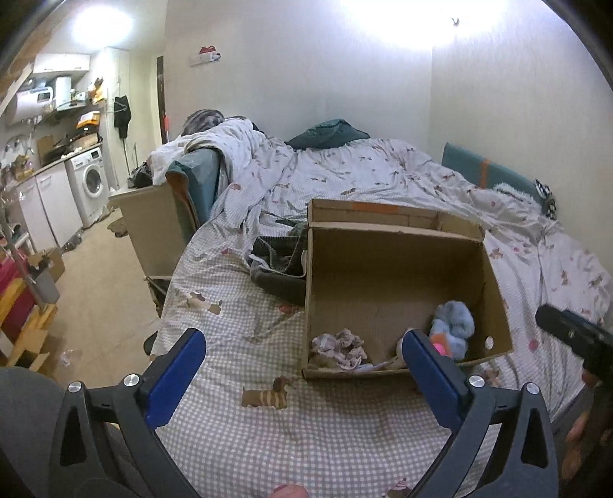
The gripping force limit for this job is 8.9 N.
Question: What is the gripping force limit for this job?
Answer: 8.9 N

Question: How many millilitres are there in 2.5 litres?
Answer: 2500 millilitres

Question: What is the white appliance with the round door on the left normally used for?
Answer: It is a washing machine, used for washing clothes.

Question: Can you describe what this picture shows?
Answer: A gripper with blue-padded fingers faces an open cardboard box lying on a bed with a patterned sheet, with a kitchen area and washing machine off to the left.

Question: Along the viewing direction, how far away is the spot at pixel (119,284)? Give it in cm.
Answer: 112.1 centimeters

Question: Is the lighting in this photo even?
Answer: No, there are bright glare spots near the top, while some of the edges are dark.

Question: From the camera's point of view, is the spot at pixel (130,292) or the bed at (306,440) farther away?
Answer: The spot at pixel (130,292)

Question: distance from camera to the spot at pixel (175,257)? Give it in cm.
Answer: 86.5 centimeters

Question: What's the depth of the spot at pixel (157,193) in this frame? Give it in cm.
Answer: 69.1 centimeters

